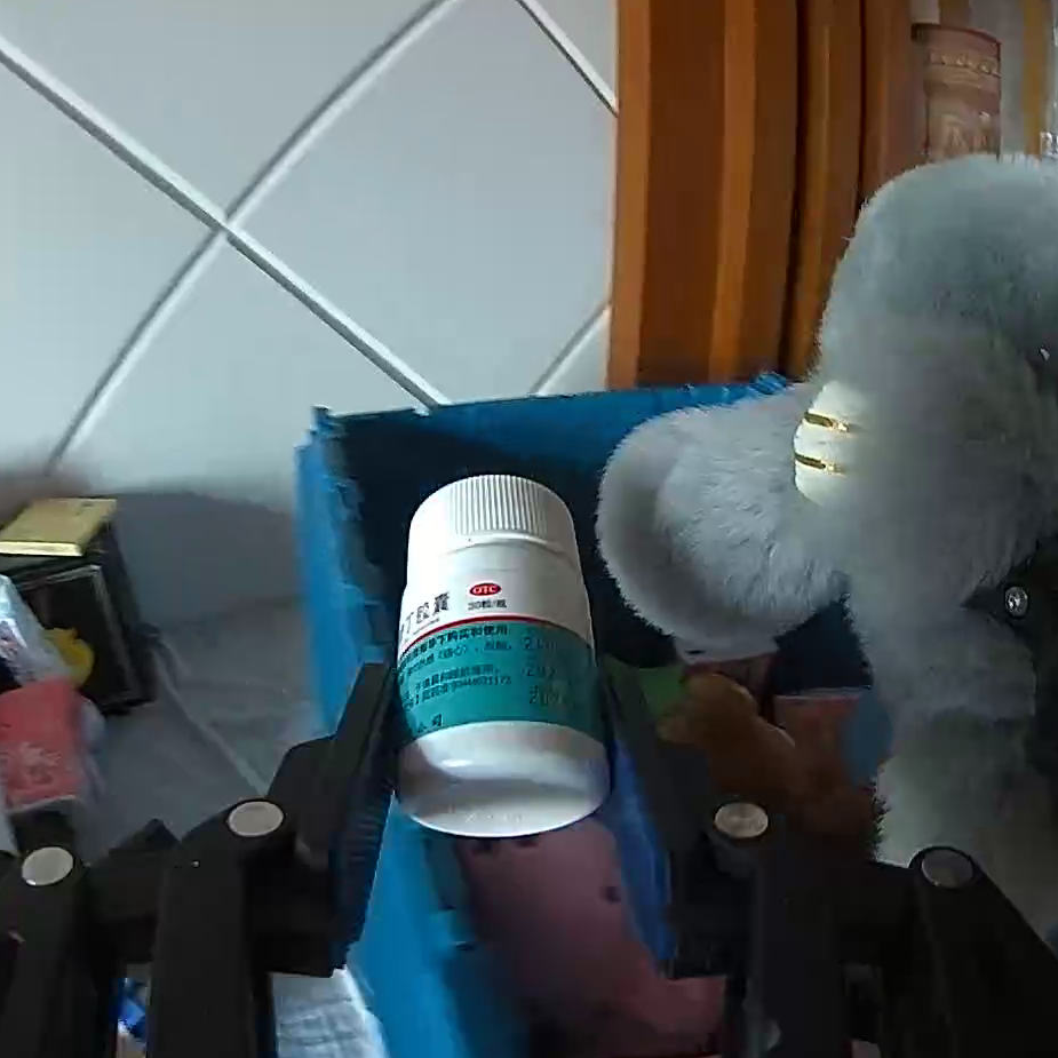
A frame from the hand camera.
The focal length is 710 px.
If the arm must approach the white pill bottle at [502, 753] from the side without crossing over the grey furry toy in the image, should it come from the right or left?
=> left
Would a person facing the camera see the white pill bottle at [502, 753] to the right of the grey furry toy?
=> yes
